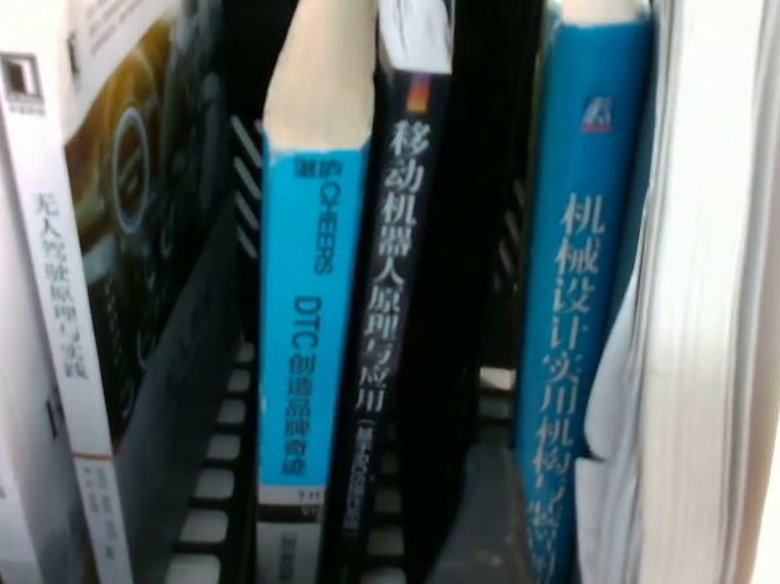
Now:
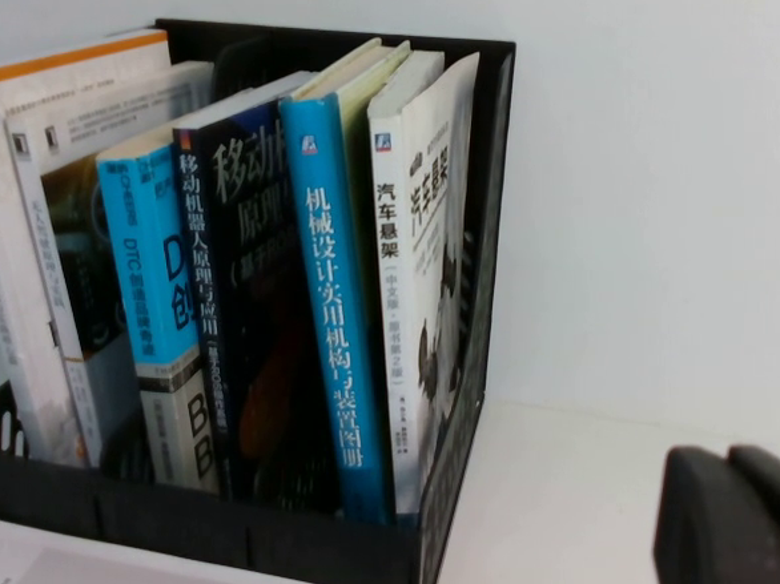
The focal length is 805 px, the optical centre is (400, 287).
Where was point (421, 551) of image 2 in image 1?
out of view
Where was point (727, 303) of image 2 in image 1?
out of view
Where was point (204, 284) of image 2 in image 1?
[379, 338]
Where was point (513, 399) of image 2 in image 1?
hidden
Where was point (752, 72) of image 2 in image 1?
out of view
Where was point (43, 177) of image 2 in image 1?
[67, 146]
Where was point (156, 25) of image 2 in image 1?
out of view
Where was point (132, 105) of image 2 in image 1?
out of view
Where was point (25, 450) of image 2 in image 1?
out of view
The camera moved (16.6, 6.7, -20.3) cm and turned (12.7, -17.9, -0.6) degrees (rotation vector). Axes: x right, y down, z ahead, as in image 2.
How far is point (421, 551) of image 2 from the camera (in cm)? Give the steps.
In image 1: out of view, so can't triangulate
Estimated depth ≈ 37.6 cm
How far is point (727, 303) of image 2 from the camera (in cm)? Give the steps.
In image 1: out of view, so can't triangulate
Estimated depth ≈ 55.9 cm
